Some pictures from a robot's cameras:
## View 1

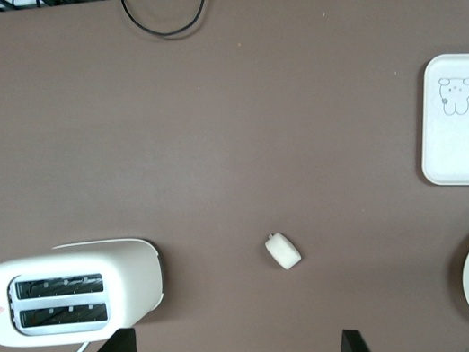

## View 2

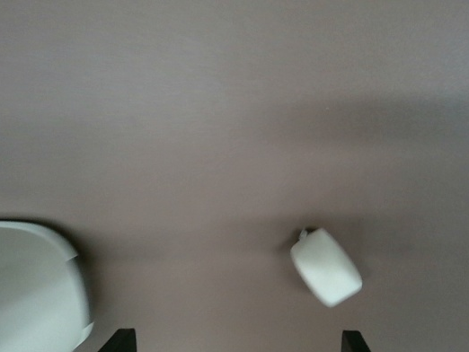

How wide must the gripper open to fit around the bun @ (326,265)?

1.6 in.

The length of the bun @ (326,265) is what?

2.6 in.

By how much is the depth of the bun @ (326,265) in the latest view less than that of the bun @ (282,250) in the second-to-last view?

12.3 in.

